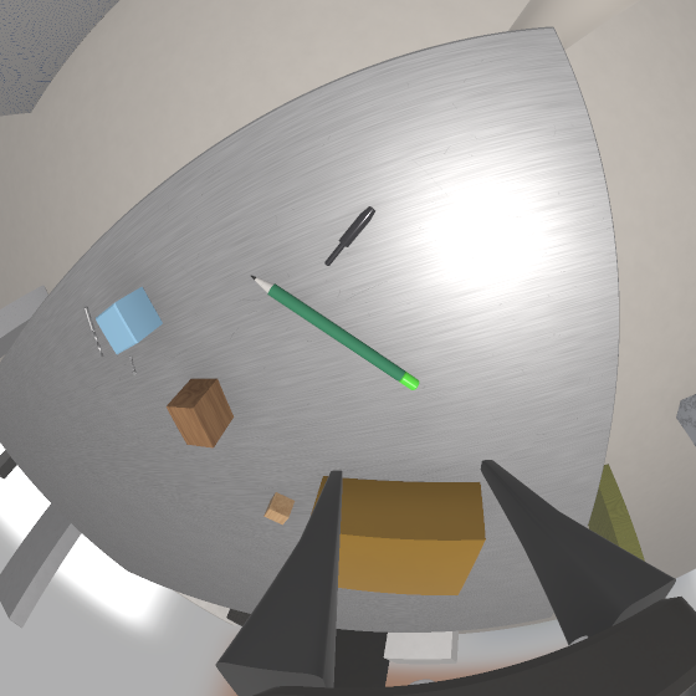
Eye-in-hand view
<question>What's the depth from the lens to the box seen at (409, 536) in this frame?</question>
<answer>I'd estimate 24.7cm.</answer>
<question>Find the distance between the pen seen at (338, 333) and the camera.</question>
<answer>22.4cm from the camera.</answer>
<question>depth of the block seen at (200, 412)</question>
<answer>Close to 25.1cm.</answer>
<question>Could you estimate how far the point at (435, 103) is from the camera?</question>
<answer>Close to 14.7cm.</answer>
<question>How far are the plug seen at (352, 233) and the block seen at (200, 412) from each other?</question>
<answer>They're about 18.4cm apart.</answer>
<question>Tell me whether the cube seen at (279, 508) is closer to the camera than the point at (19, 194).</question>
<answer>Yep.</answer>
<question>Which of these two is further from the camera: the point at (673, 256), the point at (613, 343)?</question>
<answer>the point at (673, 256)</answer>
